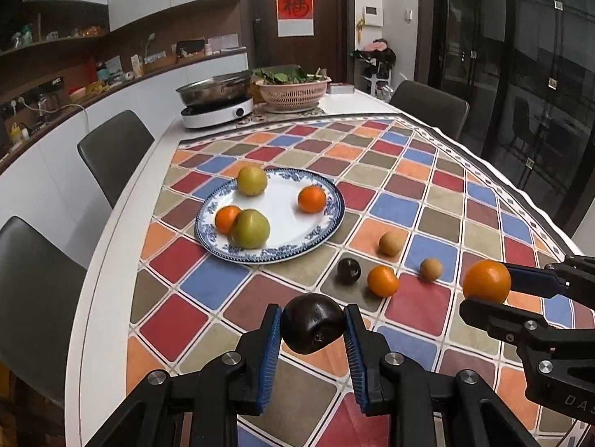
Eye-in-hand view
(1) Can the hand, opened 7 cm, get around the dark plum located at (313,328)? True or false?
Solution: True.
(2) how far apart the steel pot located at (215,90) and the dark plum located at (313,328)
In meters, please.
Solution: About 0.745 m.
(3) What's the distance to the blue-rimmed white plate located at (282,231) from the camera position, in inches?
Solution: About 13.0 in.
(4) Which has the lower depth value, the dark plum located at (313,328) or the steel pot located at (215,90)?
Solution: The dark plum.
